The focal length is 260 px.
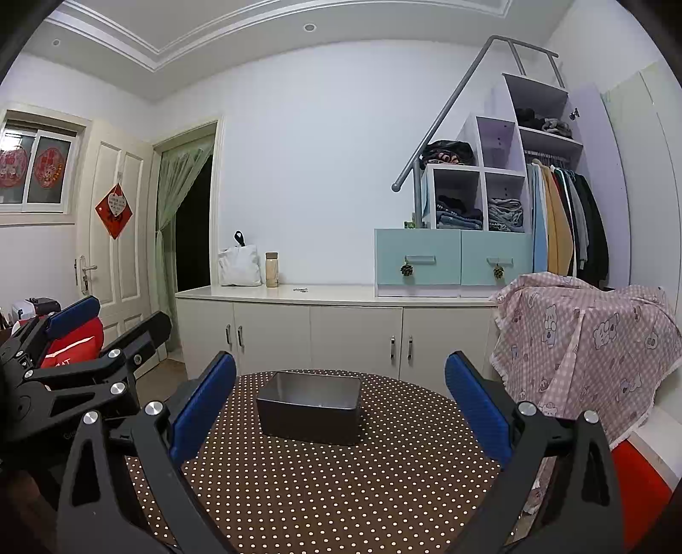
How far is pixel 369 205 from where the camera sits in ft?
4.66

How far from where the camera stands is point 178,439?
0.06 meters

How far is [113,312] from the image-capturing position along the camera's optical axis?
1.39 meters

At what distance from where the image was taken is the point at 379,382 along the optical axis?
0.50 meters

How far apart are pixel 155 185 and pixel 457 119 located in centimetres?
244.3

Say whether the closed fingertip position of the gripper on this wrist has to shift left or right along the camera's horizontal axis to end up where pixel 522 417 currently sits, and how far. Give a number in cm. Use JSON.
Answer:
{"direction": "right", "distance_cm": 5.7}

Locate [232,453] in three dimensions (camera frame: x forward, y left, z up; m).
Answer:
(0.282, 0.145, -0.237)

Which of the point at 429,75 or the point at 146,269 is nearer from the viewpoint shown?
the point at 429,75

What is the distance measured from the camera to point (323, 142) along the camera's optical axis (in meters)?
1.44

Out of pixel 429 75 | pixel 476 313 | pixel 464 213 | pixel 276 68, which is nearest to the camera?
pixel 476 313

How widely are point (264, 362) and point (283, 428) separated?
0.86 meters

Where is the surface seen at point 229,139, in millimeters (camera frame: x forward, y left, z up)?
(1564, 774, 986)

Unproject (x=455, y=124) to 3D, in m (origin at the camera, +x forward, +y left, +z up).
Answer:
(1.277, -0.687, 0.922)

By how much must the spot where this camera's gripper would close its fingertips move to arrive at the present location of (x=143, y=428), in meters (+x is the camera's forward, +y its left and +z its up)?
(-0.077, 0.059, -0.008)

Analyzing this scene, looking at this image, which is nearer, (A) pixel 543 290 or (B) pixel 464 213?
(A) pixel 543 290

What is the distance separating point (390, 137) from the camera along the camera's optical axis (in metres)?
1.36

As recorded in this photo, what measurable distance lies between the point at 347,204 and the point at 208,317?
949 mm

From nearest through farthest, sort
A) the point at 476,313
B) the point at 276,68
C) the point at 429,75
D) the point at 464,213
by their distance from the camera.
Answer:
1. the point at 476,313
2. the point at 464,213
3. the point at 429,75
4. the point at 276,68

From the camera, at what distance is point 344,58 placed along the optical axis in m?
1.36

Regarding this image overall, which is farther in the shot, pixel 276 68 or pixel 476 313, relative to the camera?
pixel 276 68

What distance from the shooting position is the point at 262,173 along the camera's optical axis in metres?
1.53

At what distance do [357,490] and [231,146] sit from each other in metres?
1.93

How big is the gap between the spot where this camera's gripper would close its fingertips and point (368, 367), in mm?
978

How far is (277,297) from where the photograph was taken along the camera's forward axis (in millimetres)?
1142

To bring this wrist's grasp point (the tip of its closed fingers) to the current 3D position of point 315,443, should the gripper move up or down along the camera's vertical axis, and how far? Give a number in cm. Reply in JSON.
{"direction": "down", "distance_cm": 19.4}

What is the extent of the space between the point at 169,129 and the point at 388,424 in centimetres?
255.5

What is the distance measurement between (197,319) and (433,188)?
126.6 cm
